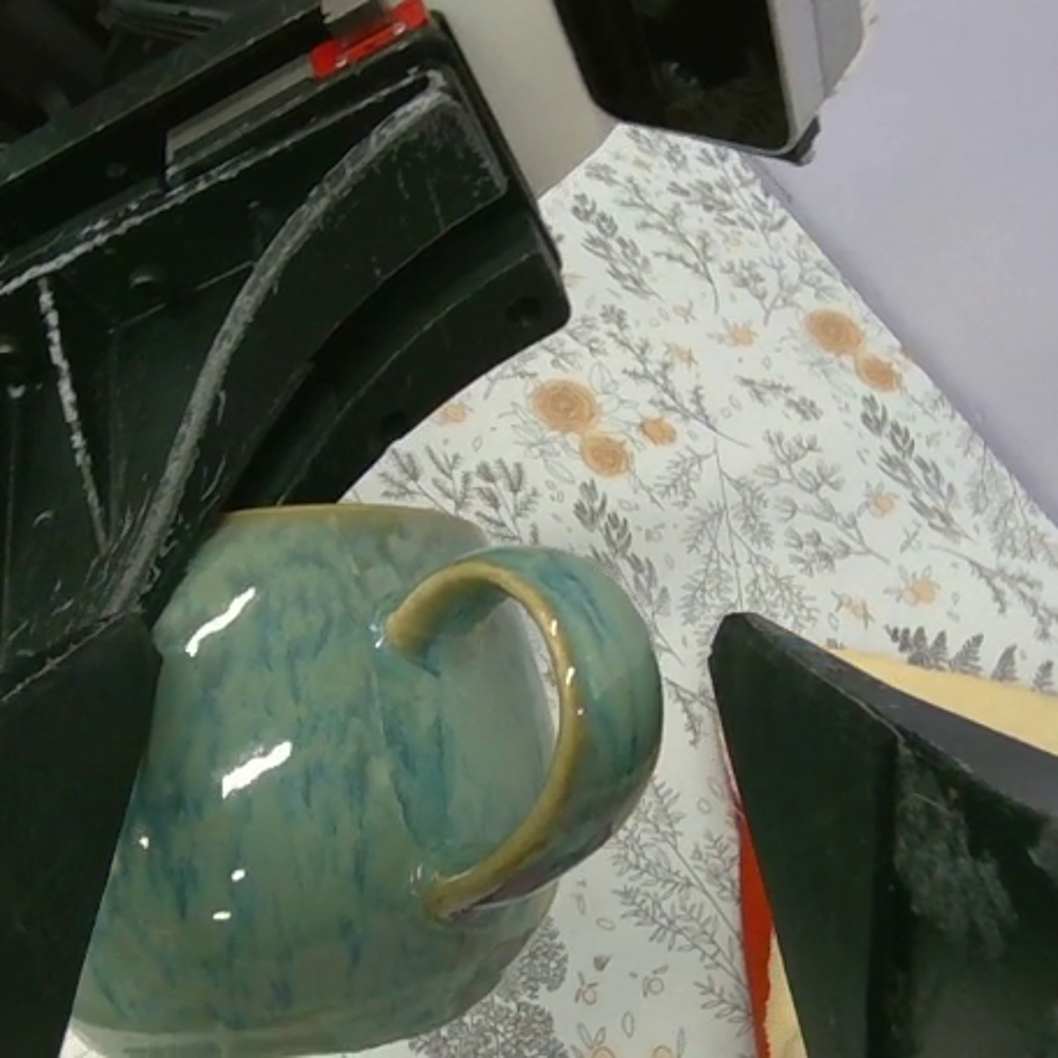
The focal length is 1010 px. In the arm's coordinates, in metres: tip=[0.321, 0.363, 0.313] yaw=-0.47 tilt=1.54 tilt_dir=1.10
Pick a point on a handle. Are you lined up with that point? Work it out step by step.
Handle: pixel (595, 629)
Spot straight below the gripper: (429, 643)
Gap right in the picture ≈ 0.021 m
Gap up in the picture ≈ -0.007 m
Picture right, in the arm's axes = (cos(yaw), sin(yaw)) = (cos(-0.47), sin(-0.47)) = (0.892, -0.453)
Picture up, in the arm's axes = (-sin(yaw), cos(yaw)) = (0.453, 0.892)
Move = gap right · picture right + gap up · picture up = 0.021 · (0.892, -0.453) + (-0.007) · (0.453, 0.892) = (0.016, -0.016) m
New position = tip + move = (0.321, 0.363) + (0.016, -0.016) = (0.337, 0.347) m
Distance to move = √(0.016² + (-0.016)²) = 0.023 m
Lined up (within 0.02 m)? 0.023 ≥ 0.02, so no
